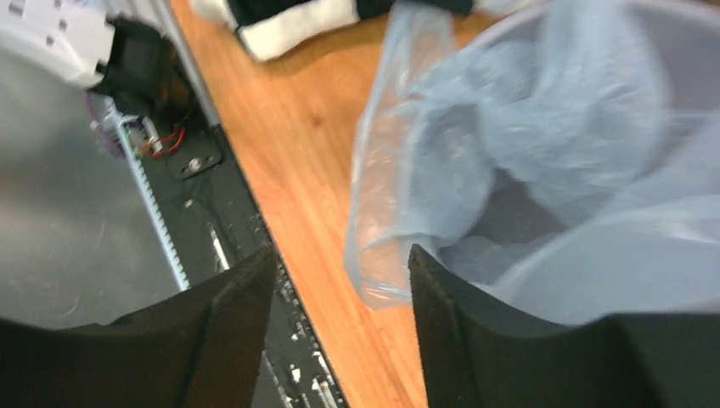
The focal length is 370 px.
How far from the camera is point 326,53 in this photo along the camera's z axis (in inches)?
19.52

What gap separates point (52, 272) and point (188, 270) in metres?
0.181

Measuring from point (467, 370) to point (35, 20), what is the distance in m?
0.405

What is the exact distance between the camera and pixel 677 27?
21.0 cm

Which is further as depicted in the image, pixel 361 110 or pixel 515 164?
pixel 361 110

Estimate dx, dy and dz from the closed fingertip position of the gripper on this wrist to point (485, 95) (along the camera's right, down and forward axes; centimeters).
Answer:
(7.7, -7.9, 5.3)

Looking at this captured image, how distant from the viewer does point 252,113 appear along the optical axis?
1.604ft

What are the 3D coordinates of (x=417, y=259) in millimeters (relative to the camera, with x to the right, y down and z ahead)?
(21, 20, 126)

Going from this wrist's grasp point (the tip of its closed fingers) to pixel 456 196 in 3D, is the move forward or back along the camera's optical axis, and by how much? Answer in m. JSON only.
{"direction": "forward", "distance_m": 0.071}

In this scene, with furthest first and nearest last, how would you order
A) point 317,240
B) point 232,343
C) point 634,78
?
point 317,240, point 634,78, point 232,343

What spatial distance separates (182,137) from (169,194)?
76 mm

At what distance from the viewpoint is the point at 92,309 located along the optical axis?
0.461m

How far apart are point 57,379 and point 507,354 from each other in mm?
58

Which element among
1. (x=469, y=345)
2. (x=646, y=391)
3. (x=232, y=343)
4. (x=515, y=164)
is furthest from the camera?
(x=515, y=164)

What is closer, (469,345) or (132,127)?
(469,345)

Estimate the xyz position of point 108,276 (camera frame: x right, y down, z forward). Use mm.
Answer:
(-320, 96, 466)

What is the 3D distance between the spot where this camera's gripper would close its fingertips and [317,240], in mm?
320

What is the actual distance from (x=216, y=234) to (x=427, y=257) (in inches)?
15.80

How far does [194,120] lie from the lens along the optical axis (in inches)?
19.08

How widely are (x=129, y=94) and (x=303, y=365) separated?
35.9 centimetres

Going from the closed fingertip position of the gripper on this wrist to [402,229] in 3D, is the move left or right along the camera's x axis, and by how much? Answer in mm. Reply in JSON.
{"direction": "right", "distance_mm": 31}

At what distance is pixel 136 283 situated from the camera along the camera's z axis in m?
0.464

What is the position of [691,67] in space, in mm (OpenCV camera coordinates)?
(205, -82, 222)

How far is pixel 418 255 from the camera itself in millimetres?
129

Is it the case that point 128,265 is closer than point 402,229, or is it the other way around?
point 402,229

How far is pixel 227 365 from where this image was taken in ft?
0.297

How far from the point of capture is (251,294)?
4.33 inches
